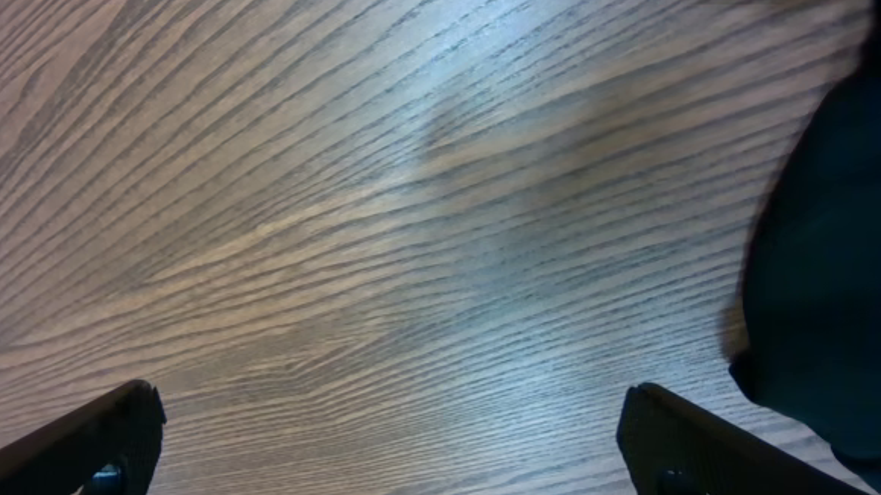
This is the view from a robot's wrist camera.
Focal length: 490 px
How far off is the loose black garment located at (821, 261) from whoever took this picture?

About 16.9 centimetres.

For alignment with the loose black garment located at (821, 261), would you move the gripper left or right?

I'm going with right.

